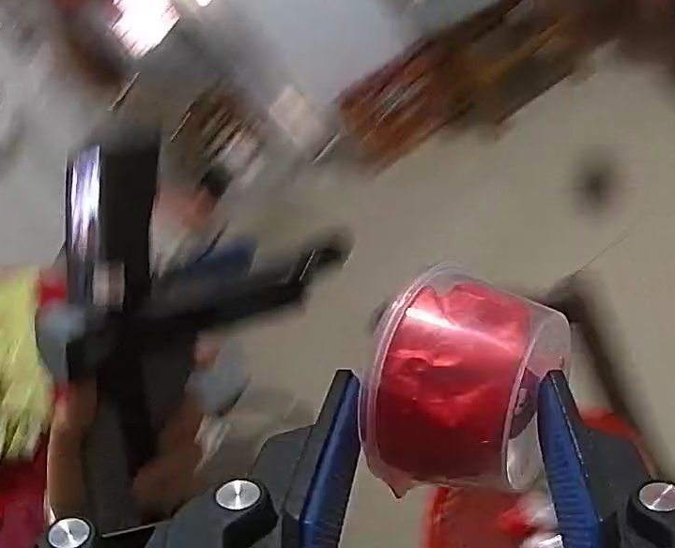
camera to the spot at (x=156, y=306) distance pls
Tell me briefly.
Approximately 257 millimeters.
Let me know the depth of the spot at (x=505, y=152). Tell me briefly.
Somewhere near 1674 millimeters.
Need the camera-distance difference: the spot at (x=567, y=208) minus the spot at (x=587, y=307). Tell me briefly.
839 millimeters, approximately.
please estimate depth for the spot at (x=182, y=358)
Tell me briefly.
274 millimeters from the camera.
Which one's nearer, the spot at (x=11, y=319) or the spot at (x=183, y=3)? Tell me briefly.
Going with the spot at (x=11, y=319).
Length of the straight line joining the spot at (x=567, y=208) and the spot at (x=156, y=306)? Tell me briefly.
Estimated: 1265 millimeters.
